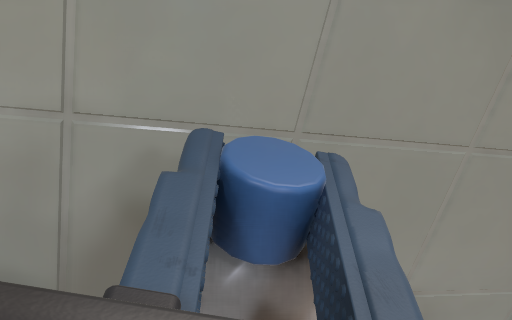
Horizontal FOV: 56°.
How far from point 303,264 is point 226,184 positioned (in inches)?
1.46

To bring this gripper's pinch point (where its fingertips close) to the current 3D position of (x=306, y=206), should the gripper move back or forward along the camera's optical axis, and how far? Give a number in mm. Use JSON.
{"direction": "back", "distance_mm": 28}

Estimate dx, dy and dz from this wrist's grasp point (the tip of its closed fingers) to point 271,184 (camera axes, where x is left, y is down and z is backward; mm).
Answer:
(-1, 3, 34)

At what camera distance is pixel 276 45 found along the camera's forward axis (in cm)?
21.0

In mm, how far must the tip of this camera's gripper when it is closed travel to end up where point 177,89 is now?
75

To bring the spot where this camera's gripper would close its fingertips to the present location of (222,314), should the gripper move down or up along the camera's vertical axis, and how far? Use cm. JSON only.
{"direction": "down", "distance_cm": 3.9}

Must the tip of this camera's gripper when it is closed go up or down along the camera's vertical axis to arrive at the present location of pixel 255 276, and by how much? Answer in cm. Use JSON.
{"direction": "down", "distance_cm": 3.0}

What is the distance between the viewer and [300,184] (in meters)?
0.122

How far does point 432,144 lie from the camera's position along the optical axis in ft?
0.857

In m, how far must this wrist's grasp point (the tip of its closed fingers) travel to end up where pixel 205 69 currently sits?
0.073

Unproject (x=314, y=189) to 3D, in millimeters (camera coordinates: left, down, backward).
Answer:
(-15, 8, -124)

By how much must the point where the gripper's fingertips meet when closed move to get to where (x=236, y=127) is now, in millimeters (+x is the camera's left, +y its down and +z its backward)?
(12, -18, -74)

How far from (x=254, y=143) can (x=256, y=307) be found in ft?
0.149

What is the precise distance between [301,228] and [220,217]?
0.022 metres

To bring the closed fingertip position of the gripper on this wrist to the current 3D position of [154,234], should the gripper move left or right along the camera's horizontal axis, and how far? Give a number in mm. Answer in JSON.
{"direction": "left", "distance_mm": 23}

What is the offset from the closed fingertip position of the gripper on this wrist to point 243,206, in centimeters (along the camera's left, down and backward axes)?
(0.6, 0.9, 3.0)

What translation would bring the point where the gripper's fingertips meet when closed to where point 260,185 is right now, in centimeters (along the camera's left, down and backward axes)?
(0.1, 0.4, 3.4)

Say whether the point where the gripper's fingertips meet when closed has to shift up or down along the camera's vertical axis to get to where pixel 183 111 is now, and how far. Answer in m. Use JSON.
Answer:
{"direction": "up", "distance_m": 0.024}

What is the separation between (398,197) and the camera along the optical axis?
27.4cm

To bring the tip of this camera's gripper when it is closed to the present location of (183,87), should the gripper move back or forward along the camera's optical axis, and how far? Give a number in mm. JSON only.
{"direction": "forward", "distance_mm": 56}
